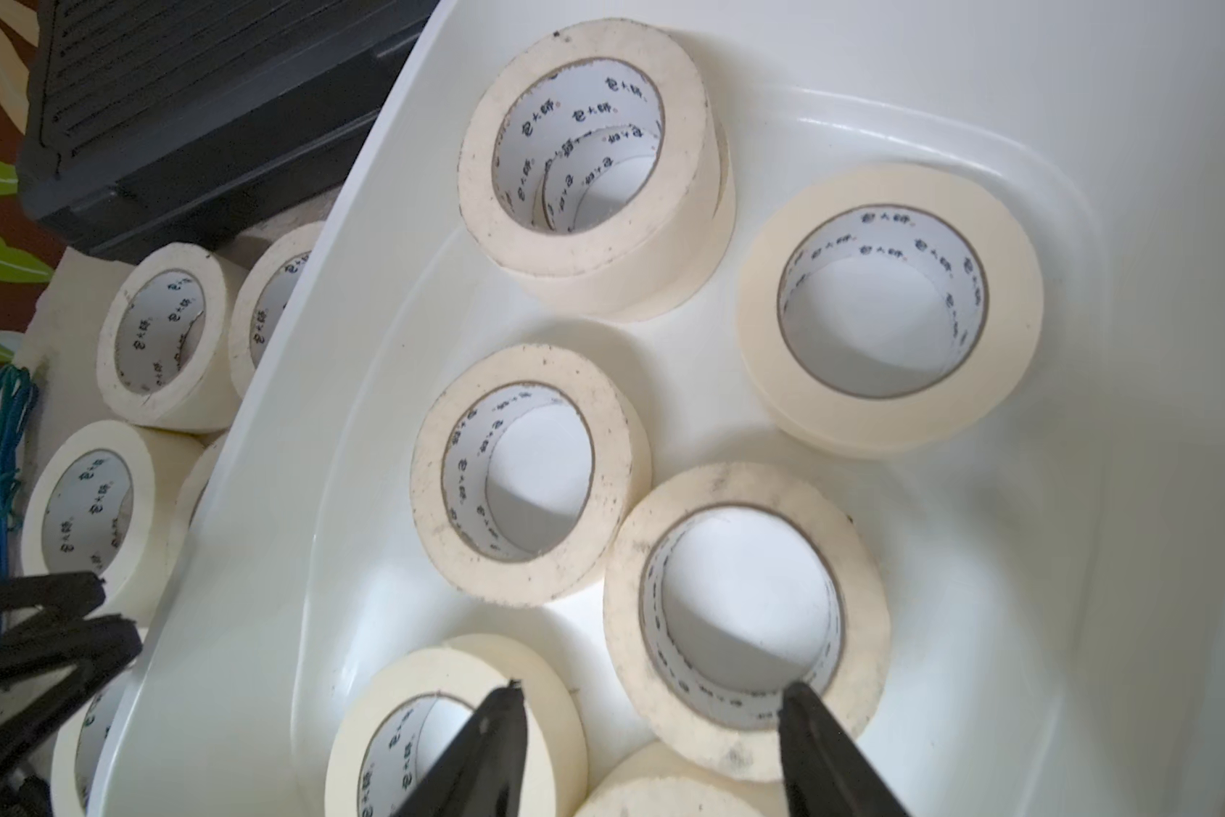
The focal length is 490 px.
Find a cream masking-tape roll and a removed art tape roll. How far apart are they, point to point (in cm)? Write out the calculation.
Cream masking-tape roll: at (162, 342), depth ≈ 35.2 cm
Removed art tape roll: at (892, 212), depth ≈ 21.0 cm
Offset across the image ≈ 45.6 cm
Depth offset = 35.2 − 21.0 = 14.2 cm
Distance = √(offset across the image² + depth offset²) = √(45.6² + 14.2²) = 47.8 cm
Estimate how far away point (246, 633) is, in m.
0.229
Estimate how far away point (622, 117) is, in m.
0.243
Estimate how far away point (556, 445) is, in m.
0.266
